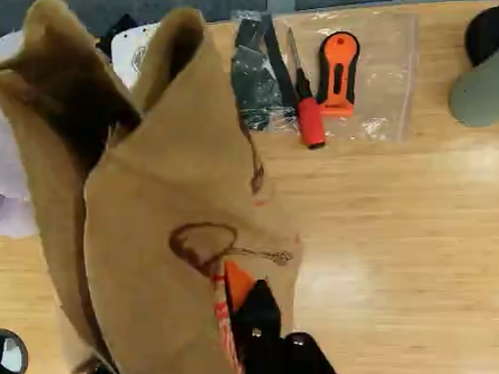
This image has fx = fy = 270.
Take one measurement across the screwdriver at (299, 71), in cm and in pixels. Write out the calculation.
True span ≈ 17.5 cm
Edge pixels: (291, 29), (315, 149)
Span in the image = √((315 - 291)² + (149 - 29)²) = 122 px
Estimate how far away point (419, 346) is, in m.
0.357
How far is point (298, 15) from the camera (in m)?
0.370
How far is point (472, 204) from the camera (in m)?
0.344
